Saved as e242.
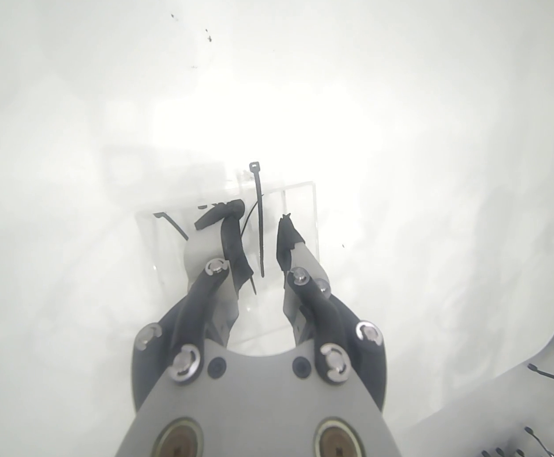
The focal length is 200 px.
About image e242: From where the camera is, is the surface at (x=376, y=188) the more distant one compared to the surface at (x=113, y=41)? yes
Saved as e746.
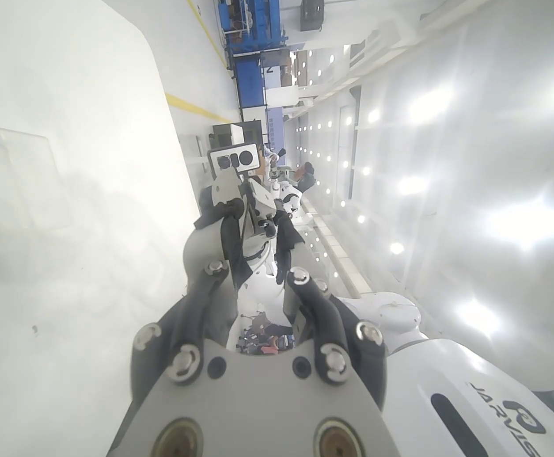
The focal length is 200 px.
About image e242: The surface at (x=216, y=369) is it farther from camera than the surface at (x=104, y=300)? no
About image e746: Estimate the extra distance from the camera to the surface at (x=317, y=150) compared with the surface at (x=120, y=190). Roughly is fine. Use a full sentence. With the surface at (x=120, y=190) set to zero depth, the surface at (x=317, y=150) sits at 262 inches.
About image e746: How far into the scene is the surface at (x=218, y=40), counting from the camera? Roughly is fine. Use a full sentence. As far as I can tell, the surface at (x=218, y=40) is 166 inches from the camera.
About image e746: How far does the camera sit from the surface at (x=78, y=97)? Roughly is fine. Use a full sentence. The surface at (x=78, y=97) lies at roughly 11 inches from the camera.
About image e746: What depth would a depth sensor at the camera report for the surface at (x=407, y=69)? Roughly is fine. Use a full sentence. Along the camera's viewing axis, the surface at (x=407, y=69) is 166 inches out.
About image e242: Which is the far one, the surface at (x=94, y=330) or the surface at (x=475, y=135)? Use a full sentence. As for the surface at (x=94, y=330) and the surface at (x=475, y=135), the farther away is the surface at (x=475, y=135).
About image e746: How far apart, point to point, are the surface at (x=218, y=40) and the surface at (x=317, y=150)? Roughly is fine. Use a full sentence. The actual distance between the surface at (x=218, y=40) and the surface at (x=317, y=150) is close to 161 inches.
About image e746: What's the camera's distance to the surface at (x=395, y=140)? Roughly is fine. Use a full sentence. The surface at (x=395, y=140) appears at a camera distance of 183 inches.
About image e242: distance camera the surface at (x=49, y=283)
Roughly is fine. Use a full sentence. The depth at the surface at (x=49, y=283) is 5 inches.
